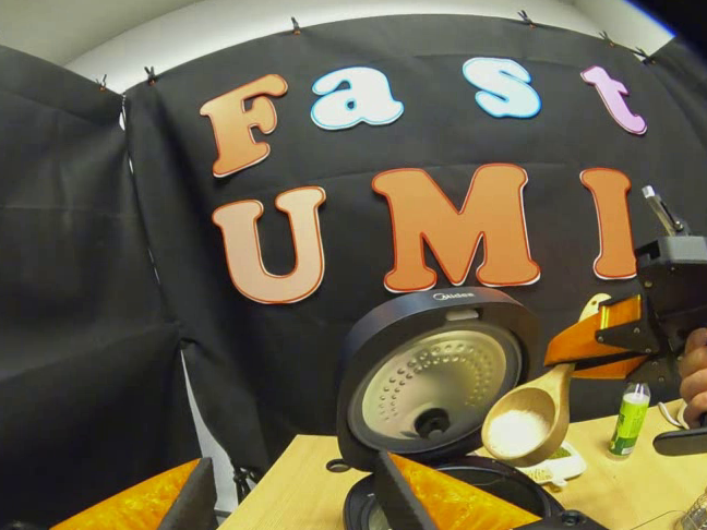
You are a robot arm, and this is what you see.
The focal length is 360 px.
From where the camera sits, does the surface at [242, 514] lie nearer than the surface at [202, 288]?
yes

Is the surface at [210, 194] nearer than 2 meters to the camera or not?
yes

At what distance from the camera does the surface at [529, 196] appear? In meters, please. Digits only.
0.737

